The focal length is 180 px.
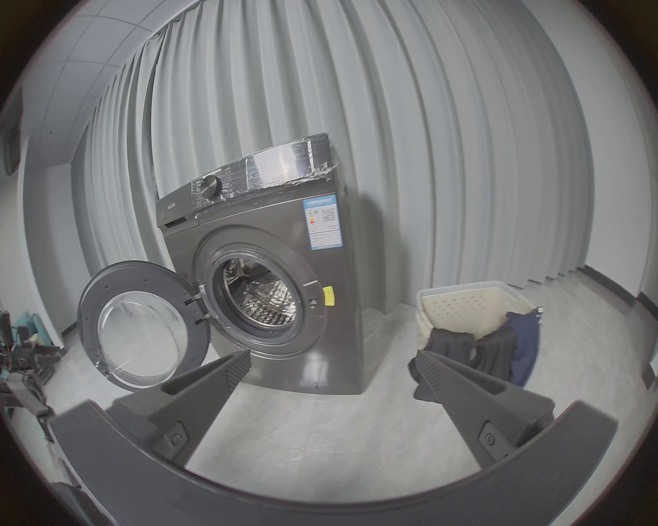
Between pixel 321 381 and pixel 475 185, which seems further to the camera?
pixel 475 185

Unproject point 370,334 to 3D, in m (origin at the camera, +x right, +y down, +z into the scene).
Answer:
(0.220, 0.392, 0.909)

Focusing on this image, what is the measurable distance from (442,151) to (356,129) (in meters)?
0.448

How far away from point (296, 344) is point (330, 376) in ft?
0.581

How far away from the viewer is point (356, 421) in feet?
1.622

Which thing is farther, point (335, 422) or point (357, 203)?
point (357, 203)

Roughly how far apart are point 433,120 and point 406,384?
123.1 centimetres

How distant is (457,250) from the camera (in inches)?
33.11

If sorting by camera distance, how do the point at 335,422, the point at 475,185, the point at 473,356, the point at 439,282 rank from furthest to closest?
the point at 439,282
the point at 475,185
the point at 335,422
the point at 473,356

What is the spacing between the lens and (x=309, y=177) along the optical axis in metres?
0.329

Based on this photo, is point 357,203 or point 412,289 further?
point 412,289

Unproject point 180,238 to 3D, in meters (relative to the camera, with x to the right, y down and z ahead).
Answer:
(-0.459, -0.072, 0.444)

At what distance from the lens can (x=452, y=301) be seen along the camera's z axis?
0.591 m

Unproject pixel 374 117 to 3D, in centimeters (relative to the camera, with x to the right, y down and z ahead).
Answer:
(20.6, -67.1, 66.9)

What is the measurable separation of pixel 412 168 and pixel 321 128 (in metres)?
0.486

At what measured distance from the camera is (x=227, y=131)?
0.773 m

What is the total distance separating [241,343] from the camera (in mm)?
573

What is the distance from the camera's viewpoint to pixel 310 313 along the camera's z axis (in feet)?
1.521

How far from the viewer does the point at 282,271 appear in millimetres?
435

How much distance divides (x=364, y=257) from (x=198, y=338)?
0.857 metres

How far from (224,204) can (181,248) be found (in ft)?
0.808

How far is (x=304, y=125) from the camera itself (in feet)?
2.514

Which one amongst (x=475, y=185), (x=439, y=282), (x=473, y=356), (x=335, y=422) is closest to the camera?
(x=473, y=356)
